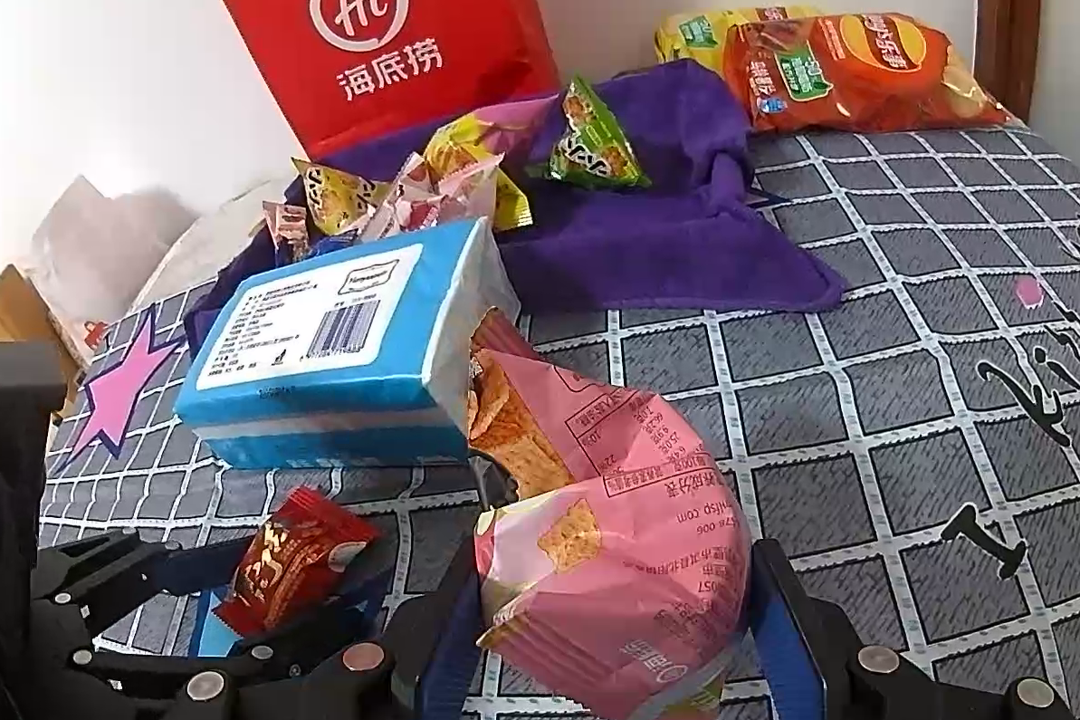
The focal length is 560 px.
Prompt: The pink snack bag at pixel [612, 578]: how wide?
Response: 2.0 inches

Prompt: what's the real distance the pink snack bag at pixel [612, 578] to the small red wrapper at pixel [295, 561]
Response: 6.0 inches

Prompt: Tell me how far into the scene the small red wrapper sits, measured from the camera.
Response: 7.0 inches

Prompt: distance camera the orange chip bag at pixel [859, 72]
Response: 11.6 inches

Prompt: Please report the distance between the lens and the pink snack bag at pixel [612, 578].
Response: 3.5 inches

